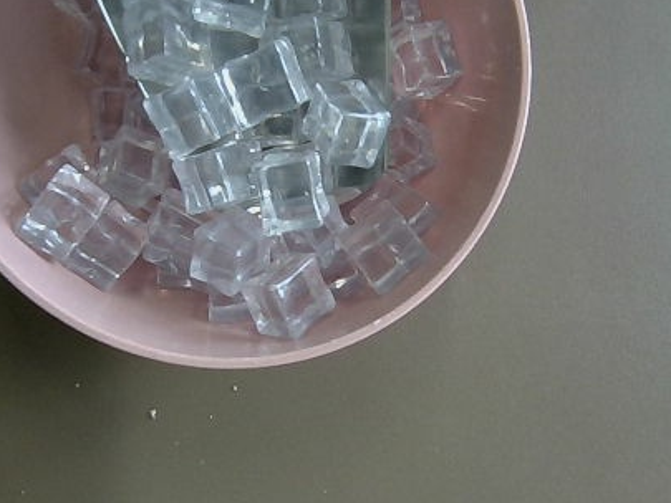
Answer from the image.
Operator: How far back from the lens is pixel <524, 412>? Roughly is fine.
Robot: About 0.36 metres from the camera.
Operator: depth check: pixel <598, 184> beyond pixel <416, 27>?
Robot: yes
Operator: Is the camera more than 0.15 metres away from pixel <547, 217>?
Robot: yes
Operator: Can you see whether pixel <315, 348> or pixel <357, 392> is farther from the camera?
Robot: Probably pixel <357, 392>.
